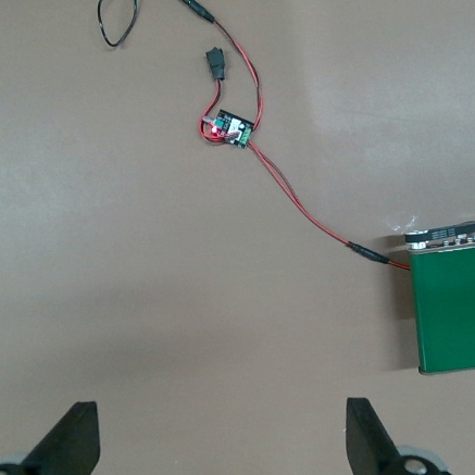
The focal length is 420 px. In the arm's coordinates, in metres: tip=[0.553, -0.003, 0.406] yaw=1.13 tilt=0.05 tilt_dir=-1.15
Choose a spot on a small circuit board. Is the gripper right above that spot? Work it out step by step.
Small circuit board: pixel (229, 130)
Spot straight below the gripper: (254, 256)
Gap right in the image ~ -0.028 m
Gap up in the image ~ 0.166 m
Image right, in the arm's axes = (cos(yaw), sin(yaw)) = (cos(1.13), sin(1.13)) = (0.427, 0.904)
Image up, in the arm's axes = (-sin(yaw), cos(yaw)) = (-0.904, 0.427)
Move = gap right * image right + gap up * image up = -0.028 * (0.427, 0.904) + 0.166 * (-0.904, 0.427) = (-0.162, 0.046) m
Target = tip + move = (0.553, -0.003) + (-0.162, 0.046) = (0.391, 0.043) m
Distance to move = sqrt((-0.162)**2 + 0.046**2) = 0.168 m
Lined up (within 0.02 m)? 0.168 >= 0.02, so no
